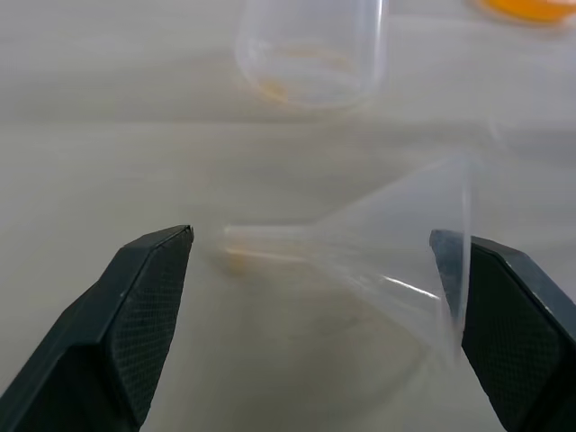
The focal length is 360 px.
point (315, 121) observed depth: 15 centimetres.
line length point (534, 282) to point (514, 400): 2 centimetres.
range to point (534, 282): 7 centimetres.
